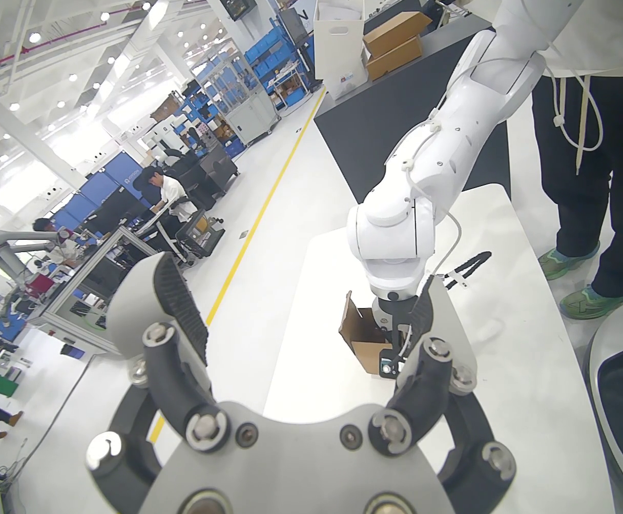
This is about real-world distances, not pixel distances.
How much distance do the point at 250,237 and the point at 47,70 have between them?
20.596 feet

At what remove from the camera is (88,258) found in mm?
2411

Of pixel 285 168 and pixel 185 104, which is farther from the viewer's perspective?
pixel 185 104

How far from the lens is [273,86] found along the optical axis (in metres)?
5.953

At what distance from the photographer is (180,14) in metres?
5.563

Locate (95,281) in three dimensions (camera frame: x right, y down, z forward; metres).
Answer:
(-2.591, 0.290, 2.704)

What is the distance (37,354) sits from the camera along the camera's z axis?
4.009 metres

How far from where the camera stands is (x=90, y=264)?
2401 mm

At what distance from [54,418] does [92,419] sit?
1.188 metres

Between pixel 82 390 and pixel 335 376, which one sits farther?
pixel 82 390

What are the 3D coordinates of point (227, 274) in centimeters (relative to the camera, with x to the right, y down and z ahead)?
(-86.1, 17.9, 247.7)

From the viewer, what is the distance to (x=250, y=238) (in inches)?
108.11

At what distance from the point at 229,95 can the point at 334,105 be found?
5.635 m

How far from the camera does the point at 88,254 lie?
8.846 feet

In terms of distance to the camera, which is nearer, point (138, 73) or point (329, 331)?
point (329, 331)

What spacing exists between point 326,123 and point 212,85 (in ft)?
18.784

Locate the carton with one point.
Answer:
(360,338)

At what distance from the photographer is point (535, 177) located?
140.3 cm
